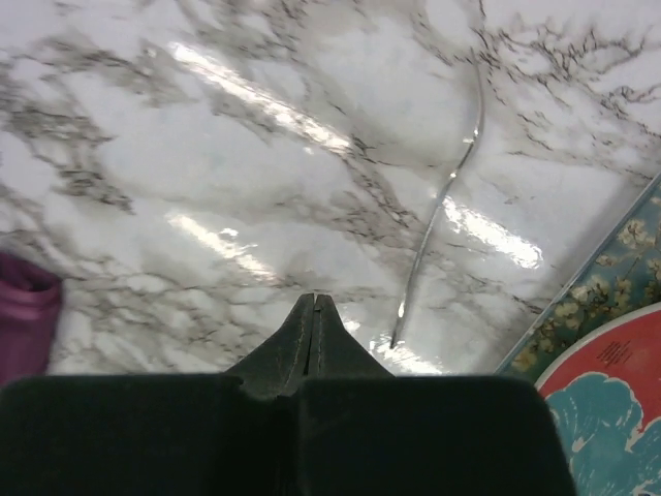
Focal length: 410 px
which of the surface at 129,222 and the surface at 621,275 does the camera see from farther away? the surface at 129,222
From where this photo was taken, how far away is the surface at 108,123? 29.6 centimetres
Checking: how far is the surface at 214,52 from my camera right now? 27.2 centimetres
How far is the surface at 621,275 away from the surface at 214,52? 30.0 centimetres
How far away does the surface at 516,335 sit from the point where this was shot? 27.2 centimetres
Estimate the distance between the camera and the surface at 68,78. 29.5 centimetres
